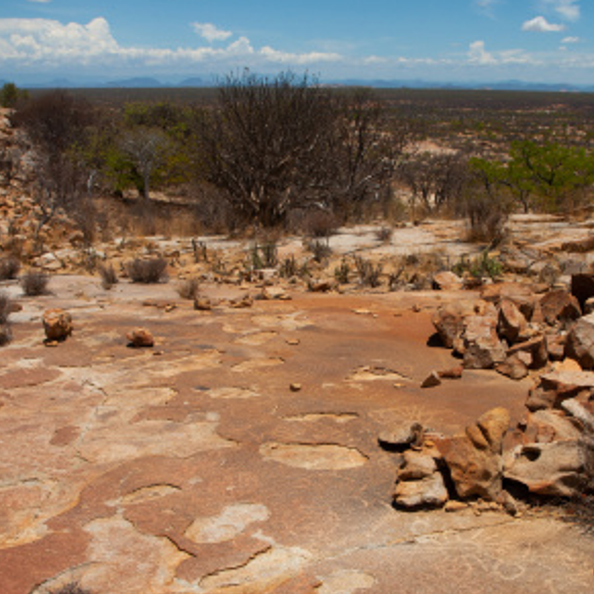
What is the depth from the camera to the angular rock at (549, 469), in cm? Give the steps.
Edge pixels: (502, 469), (584, 469)
Physical span parallel to the image plane: about 37.5 cm
Apparent span = 584 - 502 = 82 px
Focal length: about 720 px
Depth = focal length * physical span / apparent span = 720 * 37.5 / 82 = 329.3 cm
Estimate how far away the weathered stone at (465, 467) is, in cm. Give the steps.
Edge pixels: (441, 456), (501, 456)
Physical span parallel to the image plane: about 27.5 cm
Apparent span = 501 - 441 = 60 px
Depth = focal length * physical span / apparent span = 720 * 27.5 / 60 = 330.0 cm
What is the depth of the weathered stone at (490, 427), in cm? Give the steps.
Edge pixels: (495, 407), (495, 453)
Physical span parallel to the image plane: about 21.8 cm
Apparent span = 453 - 407 = 46 px
Depth = focal length * physical span / apparent span = 720 * 21.8 / 46 = 341.2 cm
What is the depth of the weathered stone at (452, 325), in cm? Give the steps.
Edge pixels: (449, 304), (450, 348)
Physical span parallel to the image plane: about 34.9 cm
Apparent span = sqrt((450 - 449)^2 + (348 - 304)^2) = 44 px
Depth = focal length * physical span / apparent span = 720 * 34.9 / 44 = 571.1 cm
